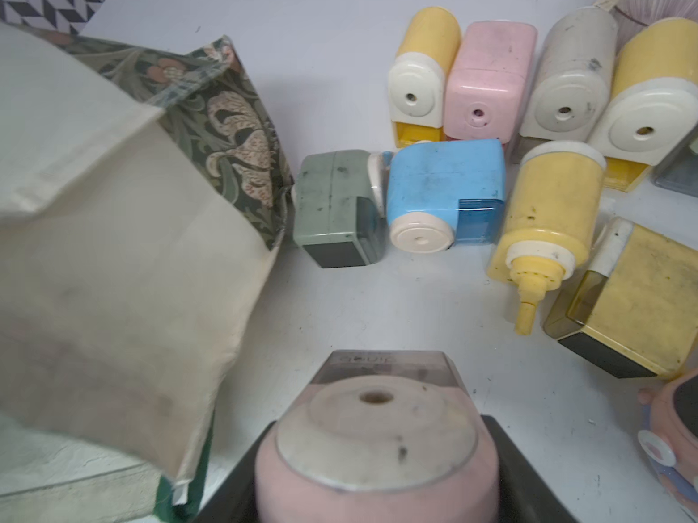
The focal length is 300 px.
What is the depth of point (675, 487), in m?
0.149
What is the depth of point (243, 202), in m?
0.203
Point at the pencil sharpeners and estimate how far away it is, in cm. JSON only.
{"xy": [445, 182], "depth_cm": 20.4}
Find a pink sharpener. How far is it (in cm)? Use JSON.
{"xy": [370, 450], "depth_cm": 6.1}
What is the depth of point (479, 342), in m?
0.223
